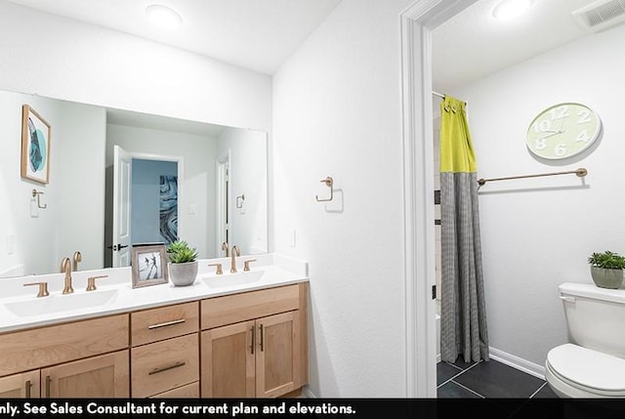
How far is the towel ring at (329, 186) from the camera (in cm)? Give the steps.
Edges: (327, 176), (327, 202)
Actual size ~ 15.4 cm
Size in the image = 202 - 176 = 26 px
Focal length ~ 270 px
Depth = focal length * actual size / size in the image = 270 * 15.4 / 26 = 159.9 cm
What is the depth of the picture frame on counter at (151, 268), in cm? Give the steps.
Edges: (148, 244), (148, 286)
Actual size ~ 26.7 cm
Size in the image = 286 - 244 = 42 px
Depth = focal length * actual size / size in the image = 270 * 26.7 / 42 = 171.6 cm
